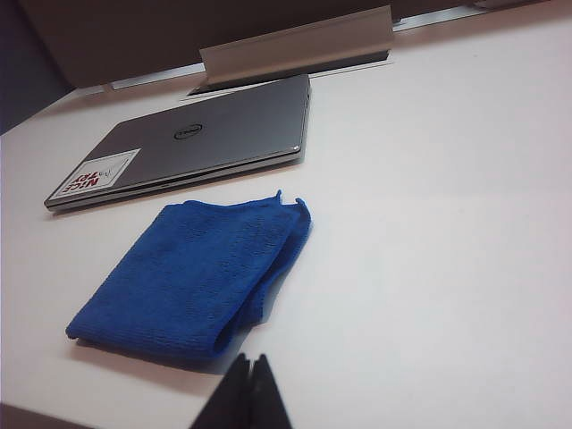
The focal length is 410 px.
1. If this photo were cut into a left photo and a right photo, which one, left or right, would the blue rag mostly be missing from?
right
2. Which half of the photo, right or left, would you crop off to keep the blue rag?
right
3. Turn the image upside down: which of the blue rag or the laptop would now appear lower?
the laptop
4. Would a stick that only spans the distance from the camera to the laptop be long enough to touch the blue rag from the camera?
yes
